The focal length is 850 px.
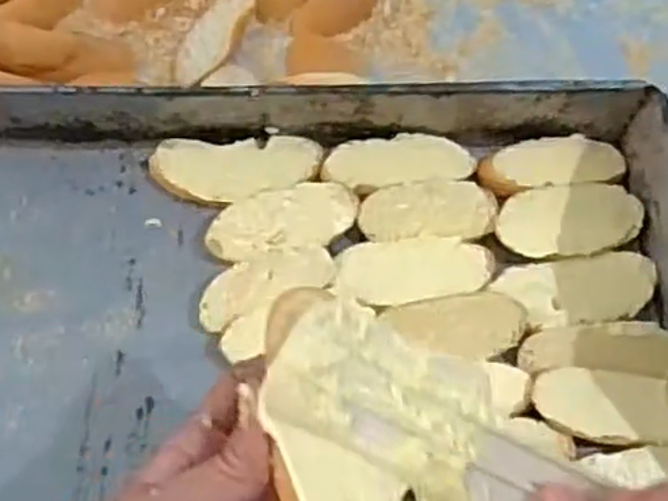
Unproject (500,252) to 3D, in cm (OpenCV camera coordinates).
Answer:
(9.7, 0.0, 50.8)

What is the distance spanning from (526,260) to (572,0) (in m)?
0.221

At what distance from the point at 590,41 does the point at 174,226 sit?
1.035 ft

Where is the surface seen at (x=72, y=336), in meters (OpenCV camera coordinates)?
(-0.148, 0.047, 0.479)

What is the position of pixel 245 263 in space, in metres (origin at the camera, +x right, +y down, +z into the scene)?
(-0.050, 0.006, 0.482)

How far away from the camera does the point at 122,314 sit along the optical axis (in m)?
0.488

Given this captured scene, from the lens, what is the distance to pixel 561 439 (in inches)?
17.88

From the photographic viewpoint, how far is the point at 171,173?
50.8 cm

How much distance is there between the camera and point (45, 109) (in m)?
0.494

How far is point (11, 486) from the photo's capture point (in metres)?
0.443

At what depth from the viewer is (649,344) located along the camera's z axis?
0.474 metres

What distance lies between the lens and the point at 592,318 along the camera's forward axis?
48.8 centimetres

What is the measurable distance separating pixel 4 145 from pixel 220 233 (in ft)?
0.507

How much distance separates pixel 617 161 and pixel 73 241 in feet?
1.107

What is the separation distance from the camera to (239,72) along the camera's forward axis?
0.555 metres

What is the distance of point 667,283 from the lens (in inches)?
19.53
